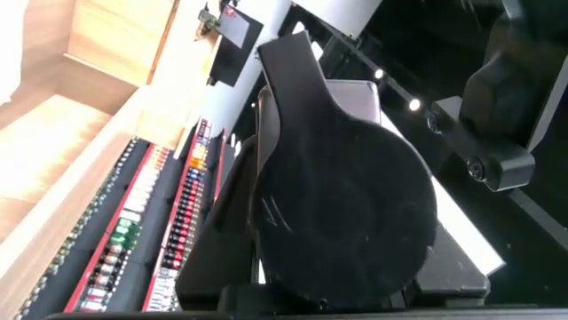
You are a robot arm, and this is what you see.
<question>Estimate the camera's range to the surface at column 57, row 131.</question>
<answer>0.825 meters</answer>
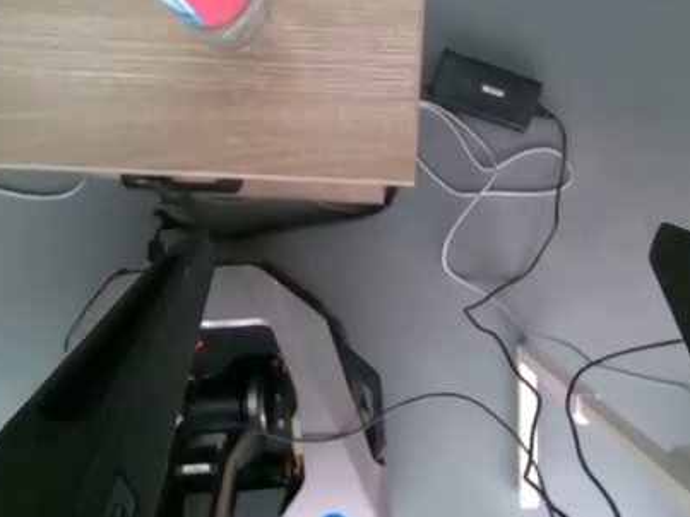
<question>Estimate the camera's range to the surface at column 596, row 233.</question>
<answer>1.128 meters</answer>
